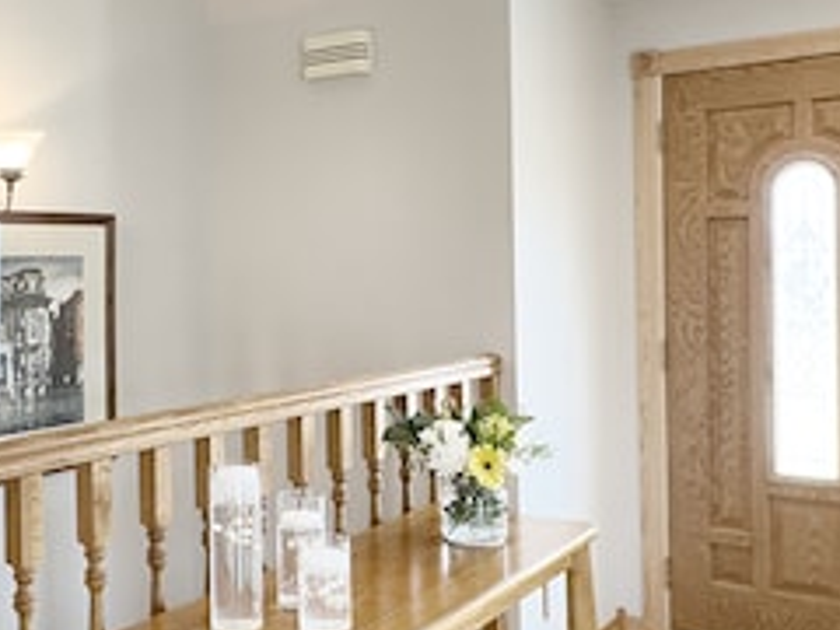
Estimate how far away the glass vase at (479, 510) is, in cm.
239.5
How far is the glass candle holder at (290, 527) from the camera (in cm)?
193.7
